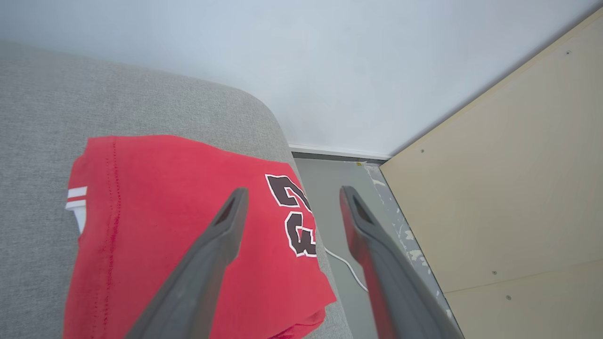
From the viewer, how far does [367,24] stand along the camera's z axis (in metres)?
0.45

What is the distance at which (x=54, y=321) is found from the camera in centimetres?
13.1

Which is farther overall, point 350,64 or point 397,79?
point 397,79

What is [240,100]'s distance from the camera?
1.137 ft

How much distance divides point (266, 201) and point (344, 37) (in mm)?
421

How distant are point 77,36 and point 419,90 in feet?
2.55

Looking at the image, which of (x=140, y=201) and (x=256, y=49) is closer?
(x=140, y=201)

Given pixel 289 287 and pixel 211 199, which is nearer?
pixel 211 199

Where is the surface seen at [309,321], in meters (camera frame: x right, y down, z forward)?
(0.007, 0.114, 0.193)

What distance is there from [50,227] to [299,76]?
1.604 ft

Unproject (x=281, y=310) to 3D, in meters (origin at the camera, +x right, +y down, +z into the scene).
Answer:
(-0.015, 0.098, 0.181)

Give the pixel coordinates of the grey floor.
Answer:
(330, 188)

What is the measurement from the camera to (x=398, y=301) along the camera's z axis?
0.199 ft

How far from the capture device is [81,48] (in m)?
0.34

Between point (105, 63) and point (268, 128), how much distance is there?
20.3cm

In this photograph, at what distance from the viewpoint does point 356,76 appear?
1.859 ft

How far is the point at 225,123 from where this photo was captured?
0.982ft

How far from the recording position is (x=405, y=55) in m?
0.55
